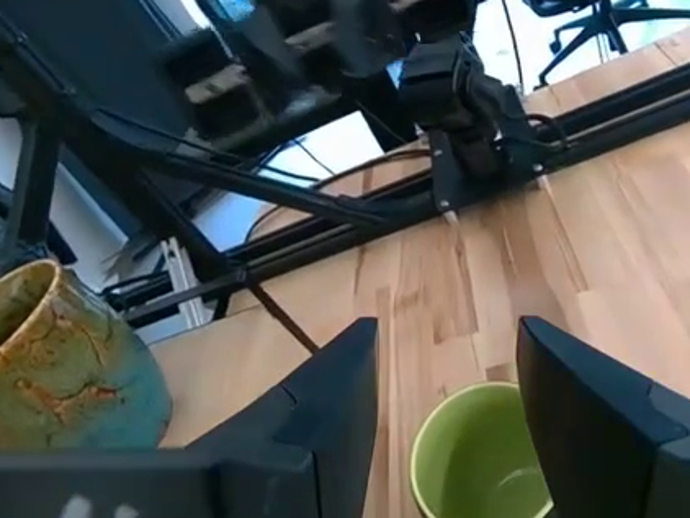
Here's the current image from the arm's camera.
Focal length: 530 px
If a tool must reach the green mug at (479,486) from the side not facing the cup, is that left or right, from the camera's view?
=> right
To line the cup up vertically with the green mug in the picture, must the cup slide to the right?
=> yes
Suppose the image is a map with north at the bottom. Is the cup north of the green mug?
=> no
